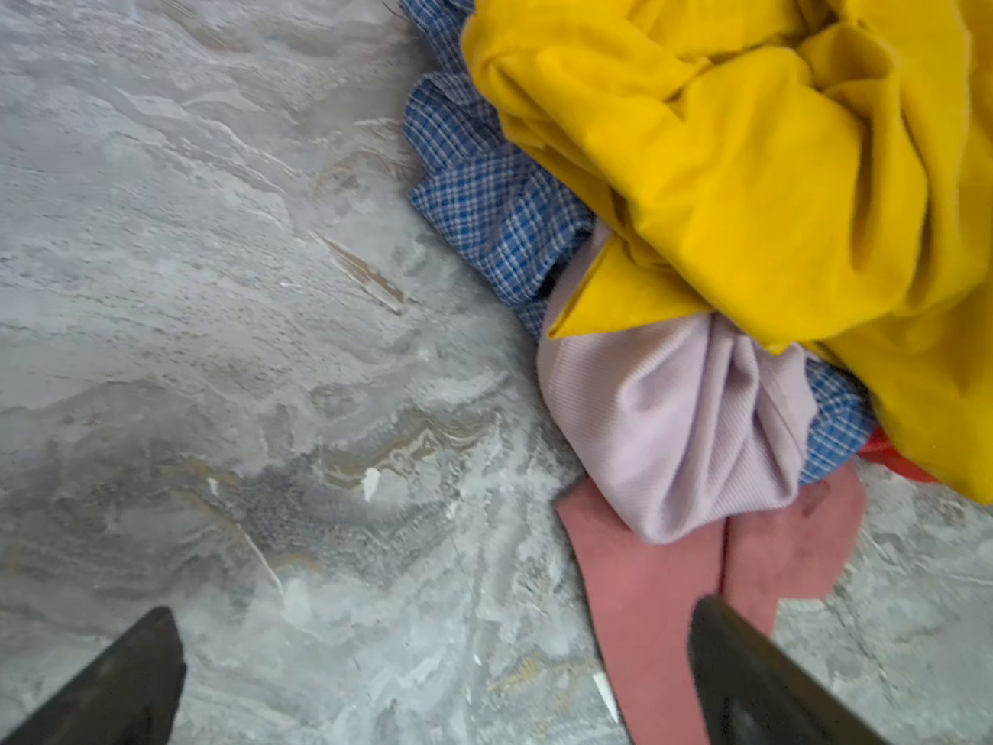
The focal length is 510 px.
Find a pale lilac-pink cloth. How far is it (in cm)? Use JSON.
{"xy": [685, 412], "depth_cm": 20.8}
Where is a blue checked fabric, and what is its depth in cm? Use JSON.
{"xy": [502, 209], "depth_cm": 23.3}
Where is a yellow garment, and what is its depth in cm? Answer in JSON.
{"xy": [838, 155], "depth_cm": 17.6}
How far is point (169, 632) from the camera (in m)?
0.089
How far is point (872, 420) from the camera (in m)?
0.245
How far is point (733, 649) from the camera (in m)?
0.079
